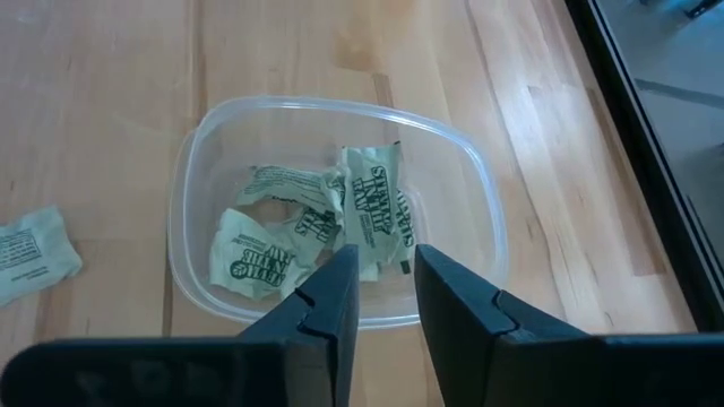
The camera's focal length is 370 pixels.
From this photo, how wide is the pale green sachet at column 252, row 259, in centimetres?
4.0 centimetres.

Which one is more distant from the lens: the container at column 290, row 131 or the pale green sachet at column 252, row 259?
The container.

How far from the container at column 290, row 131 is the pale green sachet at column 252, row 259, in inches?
3.1 inches.

